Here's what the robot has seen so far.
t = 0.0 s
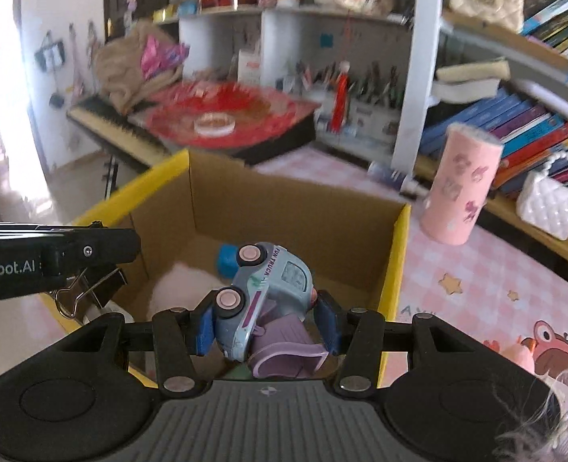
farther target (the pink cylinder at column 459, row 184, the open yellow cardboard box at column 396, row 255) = The pink cylinder
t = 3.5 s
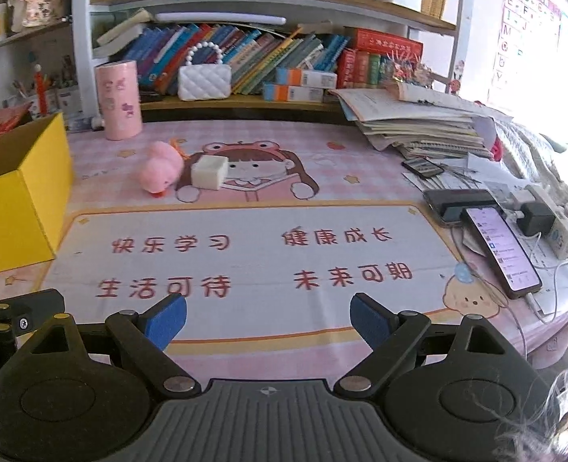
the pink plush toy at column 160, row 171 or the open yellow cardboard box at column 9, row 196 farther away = The pink plush toy
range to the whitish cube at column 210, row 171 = 39.7 centimetres
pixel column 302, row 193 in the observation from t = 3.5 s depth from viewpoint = 42.2 centimetres
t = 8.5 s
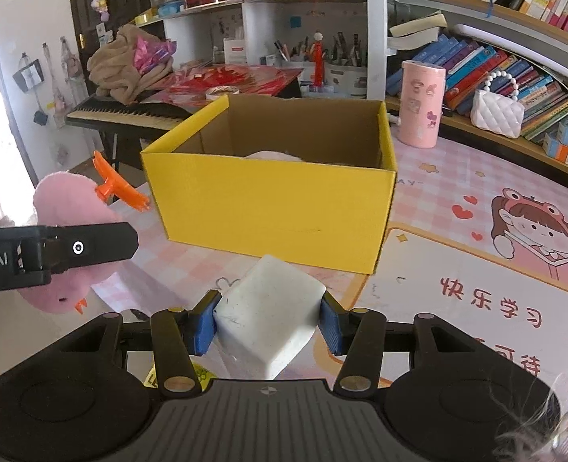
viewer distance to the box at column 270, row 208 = 27.0 centimetres
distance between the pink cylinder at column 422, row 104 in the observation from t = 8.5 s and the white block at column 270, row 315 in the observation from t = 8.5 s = 51.4 centimetres
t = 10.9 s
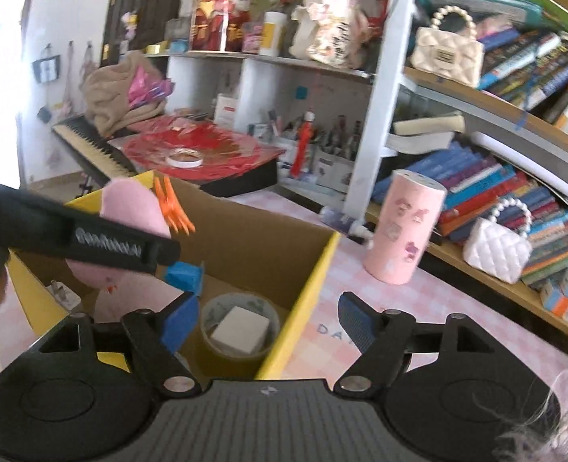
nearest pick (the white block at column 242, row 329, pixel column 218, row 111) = The white block at column 242, row 329
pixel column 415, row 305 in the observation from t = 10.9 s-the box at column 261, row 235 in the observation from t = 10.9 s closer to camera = The box at column 261, row 235 in the observation from t = 10.9 s
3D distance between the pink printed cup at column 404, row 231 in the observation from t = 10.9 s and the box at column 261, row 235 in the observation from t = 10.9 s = 21.5 centimetres
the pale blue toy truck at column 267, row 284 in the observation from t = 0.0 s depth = 12.1 centimetres
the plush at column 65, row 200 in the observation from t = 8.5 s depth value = 12.0 centimetres
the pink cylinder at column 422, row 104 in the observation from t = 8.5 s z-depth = 47.3 centimetres
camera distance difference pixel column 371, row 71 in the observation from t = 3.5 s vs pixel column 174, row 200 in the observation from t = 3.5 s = 37.5 centimetres
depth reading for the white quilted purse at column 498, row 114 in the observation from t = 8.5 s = 48.7 centimetres
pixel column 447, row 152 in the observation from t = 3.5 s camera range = 55.6 centimetres
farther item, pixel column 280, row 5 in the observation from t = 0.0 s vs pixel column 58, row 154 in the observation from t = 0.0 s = Pixel column 58, row 154 in the observation from t = 0.0 s
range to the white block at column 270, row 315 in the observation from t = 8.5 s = 11.8 centimetres
